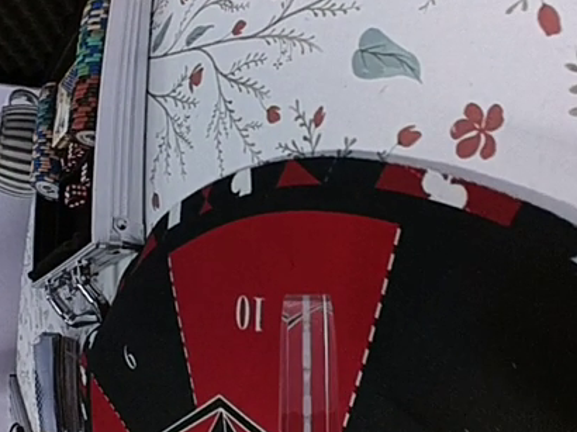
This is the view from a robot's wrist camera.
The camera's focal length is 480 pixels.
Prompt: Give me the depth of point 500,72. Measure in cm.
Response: ~11.6 centimeters

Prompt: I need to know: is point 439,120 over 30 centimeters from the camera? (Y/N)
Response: N

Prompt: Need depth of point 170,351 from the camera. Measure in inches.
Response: ~9.1 inches

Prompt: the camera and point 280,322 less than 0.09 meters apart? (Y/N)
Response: N

